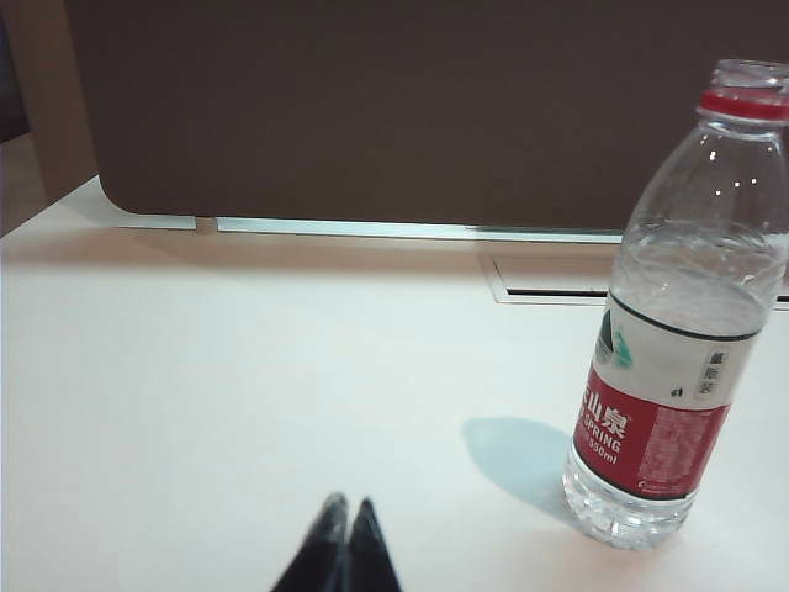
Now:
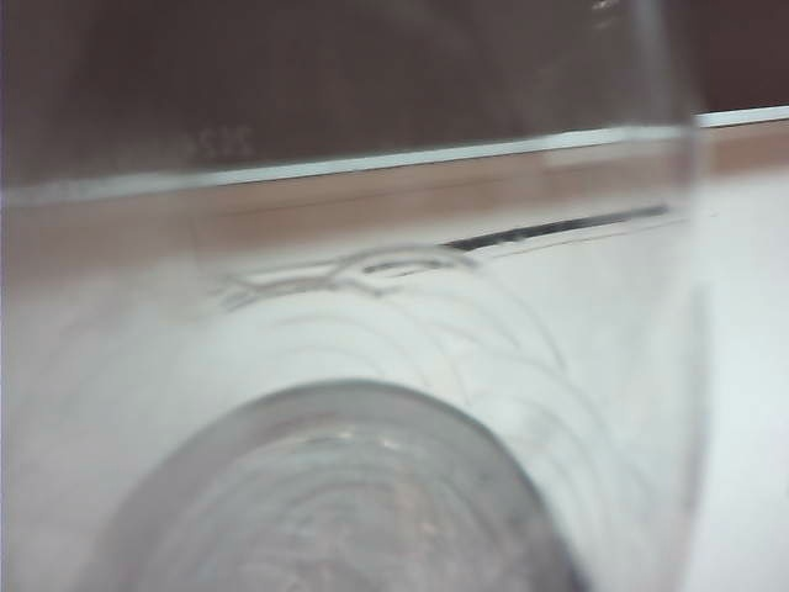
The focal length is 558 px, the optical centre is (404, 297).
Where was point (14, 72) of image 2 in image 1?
[413, 159]
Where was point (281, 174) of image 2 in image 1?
[542, 239]
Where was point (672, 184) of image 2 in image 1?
out of view
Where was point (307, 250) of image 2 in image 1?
[561, 284]
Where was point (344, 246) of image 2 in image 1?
[587, 285]
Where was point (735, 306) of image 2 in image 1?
out of view
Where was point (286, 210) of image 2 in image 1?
[546, 260]
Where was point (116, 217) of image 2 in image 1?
[441, 249]
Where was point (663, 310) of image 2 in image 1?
out of view
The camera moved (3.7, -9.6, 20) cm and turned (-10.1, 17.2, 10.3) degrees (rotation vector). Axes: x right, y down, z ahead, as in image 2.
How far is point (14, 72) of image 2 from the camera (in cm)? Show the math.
Match in image 1: (413, 159)
Lens distortion: small
Corrected for the turn = (413, 159) rotated by (10.1, -17.2, -10.3) degrees = (198, 55)
Shift in x = 198 − 14 = 184 px
Pixels from centre = 198 − 404 = -206 px
Depth = (focal length × move right − pixels from centre × move ahead) / shift = (558 × 3.7 − (-206) × 20) / 184 = (2064.6 − (-4120)) / 184 = 6184.6 / 184 = 33.6 cm
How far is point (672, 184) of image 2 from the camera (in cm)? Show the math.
Match in image 1: out of view, so can't triangulate
Depth ≈ 49.3 cm
